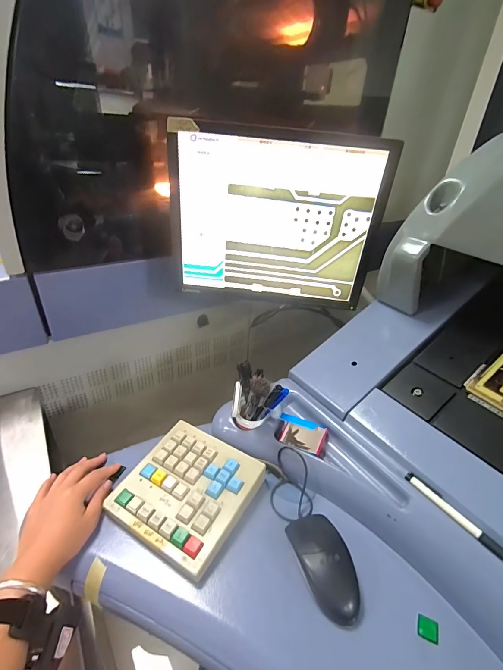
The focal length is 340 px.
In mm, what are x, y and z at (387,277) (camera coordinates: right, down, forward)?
(233, -99, 588)

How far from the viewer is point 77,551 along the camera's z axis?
412 millimetres

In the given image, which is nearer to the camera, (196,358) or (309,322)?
(196,358)

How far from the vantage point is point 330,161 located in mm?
554

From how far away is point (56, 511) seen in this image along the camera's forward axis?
0.42 m

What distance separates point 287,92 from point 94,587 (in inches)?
76.16

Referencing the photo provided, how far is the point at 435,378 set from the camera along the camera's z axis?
511 mm

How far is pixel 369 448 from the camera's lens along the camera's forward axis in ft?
1.54

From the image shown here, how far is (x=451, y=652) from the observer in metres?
0.35

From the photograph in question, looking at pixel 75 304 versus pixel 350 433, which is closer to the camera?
pixel 350 433

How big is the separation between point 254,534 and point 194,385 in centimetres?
67.6

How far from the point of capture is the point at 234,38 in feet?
5.47

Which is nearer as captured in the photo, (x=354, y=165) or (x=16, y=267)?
(x=354, y=165)

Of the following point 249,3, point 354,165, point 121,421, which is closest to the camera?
point 354,165

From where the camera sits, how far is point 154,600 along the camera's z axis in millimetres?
401

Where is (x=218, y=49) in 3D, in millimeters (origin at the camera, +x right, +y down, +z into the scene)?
(-169, -1440, 1730)

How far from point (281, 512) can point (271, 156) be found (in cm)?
53.7

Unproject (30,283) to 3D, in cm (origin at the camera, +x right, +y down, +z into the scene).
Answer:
(-42.7, -10.1, 66.4)

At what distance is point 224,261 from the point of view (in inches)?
26.32

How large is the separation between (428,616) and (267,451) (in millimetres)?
255

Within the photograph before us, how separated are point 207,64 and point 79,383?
1803 millimetres

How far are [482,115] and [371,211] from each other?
67.1cm

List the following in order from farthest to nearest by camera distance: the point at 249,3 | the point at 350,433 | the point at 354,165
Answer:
the point at 249,3 → the point at 354,165 → the point at 350,433
